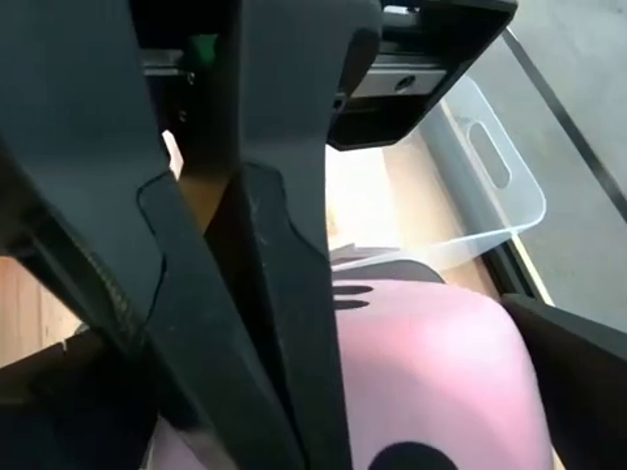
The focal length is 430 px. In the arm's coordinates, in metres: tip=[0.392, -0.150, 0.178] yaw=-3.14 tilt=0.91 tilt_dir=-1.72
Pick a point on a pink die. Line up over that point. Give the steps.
Pink die: at (435, 380)
Spot straight below the gripper: (345, 310)
Offset right in the picture: about 0.016 m
Offset up in the picture: about -0.019 m
Picture right, in the arm's axes = (cos(yaw), sin(yaw)) = (cos(-3.14), sin(-3.14)) = (-1.000, -0.002)
Picture up, in the arm's axes = (-sin(yaw), cos(yaw)) = (0.002, -1.000)
Move = offset right * picture right + offset up * picture up = 0.016 * (-1.000, -0.002) + (-0.019) * (0.002, -1.000) = (-0.016, 0.019) m
Target = tip + move = (0.392, -0.150) + (-0.016, 0.019) = (0.376, -0.131) m
Length of the move = sqrt((-0.016)^2 + 0.019^2) = 0.025 m
Lined up already (within 0.02 m)? 0.025 >= 0.02, so no
